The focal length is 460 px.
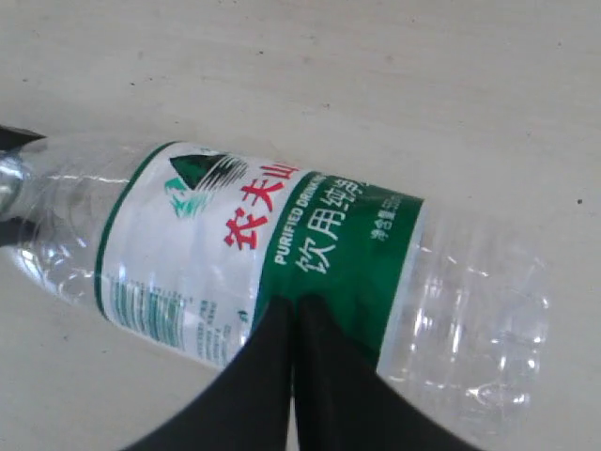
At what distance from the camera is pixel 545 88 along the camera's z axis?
173 millimetres

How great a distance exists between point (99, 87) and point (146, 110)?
0.029 meters

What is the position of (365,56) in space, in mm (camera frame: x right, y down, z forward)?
(28, -61, 192)

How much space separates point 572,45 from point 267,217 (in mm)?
136

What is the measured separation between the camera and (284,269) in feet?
0.385

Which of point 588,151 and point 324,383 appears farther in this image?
point 588,151

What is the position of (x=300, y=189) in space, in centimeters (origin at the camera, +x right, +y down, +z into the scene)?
(0.1, -0.5, 12.9)

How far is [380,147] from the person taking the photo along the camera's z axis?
0.603ft

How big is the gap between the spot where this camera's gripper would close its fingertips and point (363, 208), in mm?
36

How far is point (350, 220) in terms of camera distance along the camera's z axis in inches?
4.71

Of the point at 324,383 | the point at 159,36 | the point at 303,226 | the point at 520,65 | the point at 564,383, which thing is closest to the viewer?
the point at 324,383

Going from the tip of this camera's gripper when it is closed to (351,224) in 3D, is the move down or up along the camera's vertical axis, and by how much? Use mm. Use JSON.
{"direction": "up", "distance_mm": 27}

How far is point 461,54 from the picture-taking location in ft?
0.600

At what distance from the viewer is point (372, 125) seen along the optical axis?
0.186 m

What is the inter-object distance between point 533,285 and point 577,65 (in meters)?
0.083

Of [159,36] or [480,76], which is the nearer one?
[480,76]

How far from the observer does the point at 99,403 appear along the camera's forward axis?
7.70 inches

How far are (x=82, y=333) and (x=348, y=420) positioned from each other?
17.1 centimetres

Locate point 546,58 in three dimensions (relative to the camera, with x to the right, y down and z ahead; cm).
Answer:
(9.3, -5.5, 17.5)

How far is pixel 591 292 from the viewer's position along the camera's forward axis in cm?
15.9

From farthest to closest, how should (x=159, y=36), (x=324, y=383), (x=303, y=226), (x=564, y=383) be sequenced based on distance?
(x=159, y=36), (x=564, y=383), (x=303, y=226), (x=324, y=383)

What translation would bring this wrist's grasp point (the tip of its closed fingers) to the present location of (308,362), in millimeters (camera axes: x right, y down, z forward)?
(2, -2, -31)

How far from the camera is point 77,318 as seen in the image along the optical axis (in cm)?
20.4

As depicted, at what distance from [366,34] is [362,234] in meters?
0.110

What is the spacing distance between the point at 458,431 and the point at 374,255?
8.8 centimetres

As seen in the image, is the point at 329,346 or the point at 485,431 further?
the point at 485,431

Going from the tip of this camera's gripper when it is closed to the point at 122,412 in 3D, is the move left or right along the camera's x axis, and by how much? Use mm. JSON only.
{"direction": "left", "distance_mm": 72}
